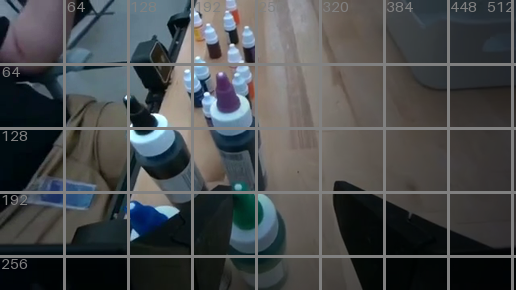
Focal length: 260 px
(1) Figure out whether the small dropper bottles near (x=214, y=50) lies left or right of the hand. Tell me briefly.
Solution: That's left.
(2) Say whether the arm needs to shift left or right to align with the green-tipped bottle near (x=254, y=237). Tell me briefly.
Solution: Left, I think.
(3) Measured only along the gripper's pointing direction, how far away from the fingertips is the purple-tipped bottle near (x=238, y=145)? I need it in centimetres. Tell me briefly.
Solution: 7.2cm ahead.
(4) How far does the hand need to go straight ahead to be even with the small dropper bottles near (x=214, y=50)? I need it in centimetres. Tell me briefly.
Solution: Close to 30.9cm.
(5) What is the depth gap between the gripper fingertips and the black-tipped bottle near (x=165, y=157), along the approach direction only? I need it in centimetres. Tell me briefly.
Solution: About 6.7cm.
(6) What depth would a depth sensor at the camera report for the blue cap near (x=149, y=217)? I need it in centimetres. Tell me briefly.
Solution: It's roughly 11.0cm from the lens.
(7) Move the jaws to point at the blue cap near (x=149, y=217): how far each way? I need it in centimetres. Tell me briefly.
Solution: It needs 5.7cm left and 1.1cm down.
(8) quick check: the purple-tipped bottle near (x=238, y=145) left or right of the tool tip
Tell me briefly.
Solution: Left.
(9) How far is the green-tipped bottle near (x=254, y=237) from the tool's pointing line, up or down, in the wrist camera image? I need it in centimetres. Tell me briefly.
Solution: That's 2.5cm down, gripper frame.
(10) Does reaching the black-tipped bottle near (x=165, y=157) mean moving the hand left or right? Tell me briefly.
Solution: The black-tipped bottle near (x=165, y=157)? left.
